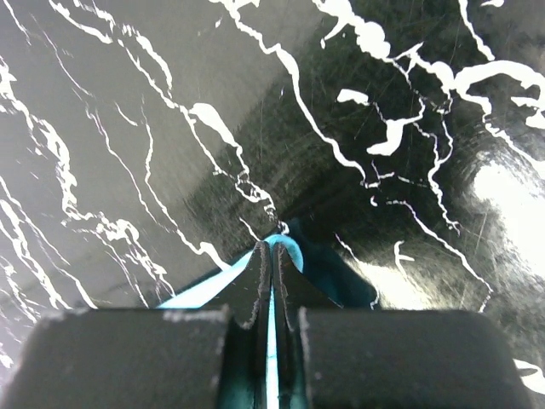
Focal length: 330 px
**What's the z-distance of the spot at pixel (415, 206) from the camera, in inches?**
5.0

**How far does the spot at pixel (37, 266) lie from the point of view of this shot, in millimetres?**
282

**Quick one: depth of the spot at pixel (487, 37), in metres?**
0.100

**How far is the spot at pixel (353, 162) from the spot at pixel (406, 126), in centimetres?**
2.3

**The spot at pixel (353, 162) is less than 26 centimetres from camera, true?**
Yes

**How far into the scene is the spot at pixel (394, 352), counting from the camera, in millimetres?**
31

